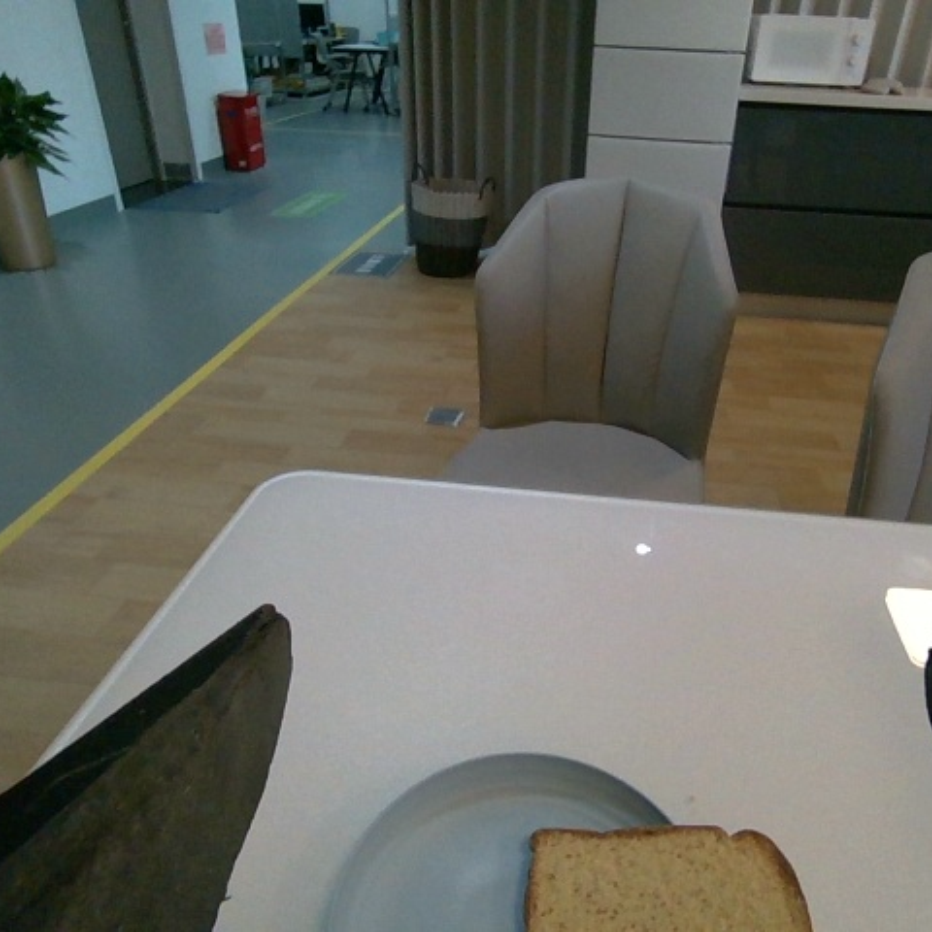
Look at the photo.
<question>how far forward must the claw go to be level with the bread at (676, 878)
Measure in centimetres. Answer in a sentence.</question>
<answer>The forward offset of the bread at (676, 878) from the gripper's fingertips along the gripper's axis is 16.1 centimetres.</answer>
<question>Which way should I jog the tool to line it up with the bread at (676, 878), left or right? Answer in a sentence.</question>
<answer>To center on the bread at (676, 878), the arm must translate right.</answer>
